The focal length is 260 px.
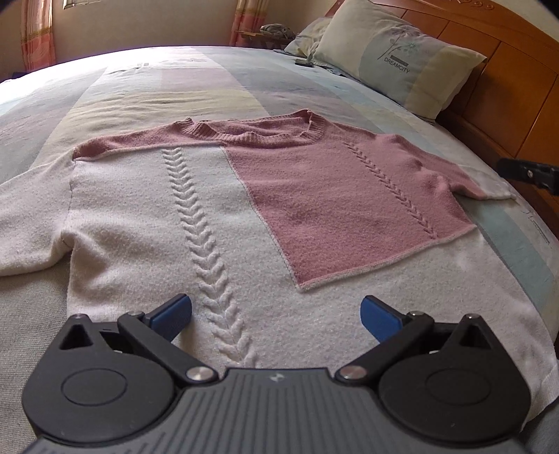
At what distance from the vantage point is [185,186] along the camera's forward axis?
0.719 feet

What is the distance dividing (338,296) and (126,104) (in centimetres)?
41.8

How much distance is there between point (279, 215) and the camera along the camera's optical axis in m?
0.218

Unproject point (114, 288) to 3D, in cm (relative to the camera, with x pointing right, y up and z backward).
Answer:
(-10.1, -3.3, -13.8)

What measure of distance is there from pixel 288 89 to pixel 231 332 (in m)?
0.533

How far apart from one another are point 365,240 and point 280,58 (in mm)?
1144

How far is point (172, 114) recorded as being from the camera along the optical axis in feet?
1.085

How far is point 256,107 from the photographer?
1.284 feet

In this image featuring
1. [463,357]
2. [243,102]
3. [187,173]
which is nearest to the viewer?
[463,357]

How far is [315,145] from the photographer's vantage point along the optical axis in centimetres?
32.7

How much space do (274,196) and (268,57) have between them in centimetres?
102.7

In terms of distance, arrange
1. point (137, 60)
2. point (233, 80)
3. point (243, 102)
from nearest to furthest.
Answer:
point (243, 102) < point (233, 80) < point (137, 60)

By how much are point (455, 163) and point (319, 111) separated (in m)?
0.332

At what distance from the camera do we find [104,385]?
46 millimetres

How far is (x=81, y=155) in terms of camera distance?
21.1 centimetres

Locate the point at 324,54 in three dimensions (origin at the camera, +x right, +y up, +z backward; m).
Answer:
(0.209, 0.791, -0.922)

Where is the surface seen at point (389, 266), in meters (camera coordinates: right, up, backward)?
(0.093, -0.025, -0.201)

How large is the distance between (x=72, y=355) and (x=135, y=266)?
107mm

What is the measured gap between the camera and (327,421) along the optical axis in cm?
4.3

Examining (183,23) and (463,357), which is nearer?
(463,357)

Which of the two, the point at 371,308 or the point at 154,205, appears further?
the point at 154,205

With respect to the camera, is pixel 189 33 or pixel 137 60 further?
pixel 189 33

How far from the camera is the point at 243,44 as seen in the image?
173.1 centimetres
